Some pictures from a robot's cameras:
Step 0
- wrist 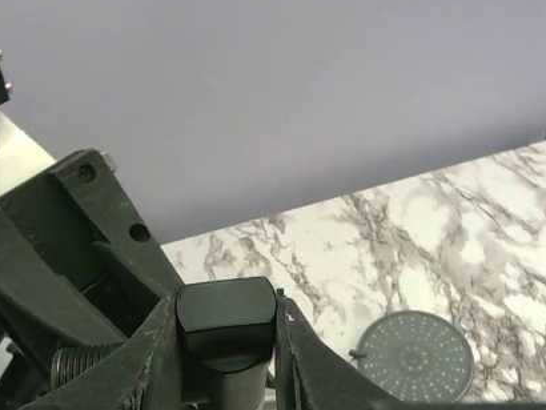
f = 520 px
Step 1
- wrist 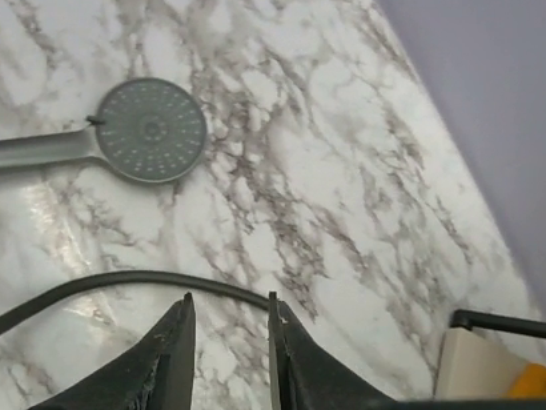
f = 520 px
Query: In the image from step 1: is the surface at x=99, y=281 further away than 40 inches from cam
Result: No
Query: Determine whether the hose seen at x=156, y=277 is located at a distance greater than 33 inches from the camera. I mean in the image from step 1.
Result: No
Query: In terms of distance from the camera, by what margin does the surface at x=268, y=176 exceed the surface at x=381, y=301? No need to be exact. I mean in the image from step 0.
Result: About 5 inches further away.
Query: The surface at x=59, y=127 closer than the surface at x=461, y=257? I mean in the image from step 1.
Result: Yes
